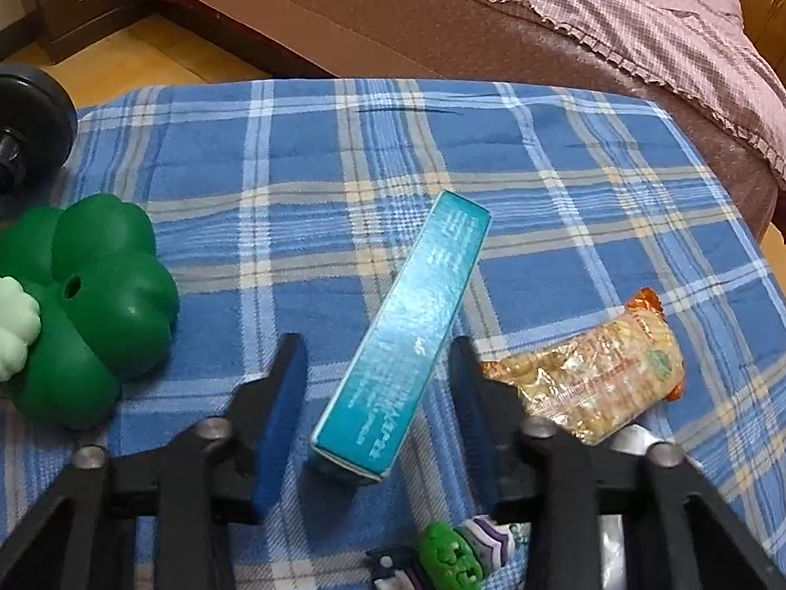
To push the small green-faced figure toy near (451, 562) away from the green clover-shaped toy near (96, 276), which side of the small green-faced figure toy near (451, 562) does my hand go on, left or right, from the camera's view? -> left
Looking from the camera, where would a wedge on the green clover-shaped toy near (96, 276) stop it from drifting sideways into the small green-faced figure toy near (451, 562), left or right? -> right
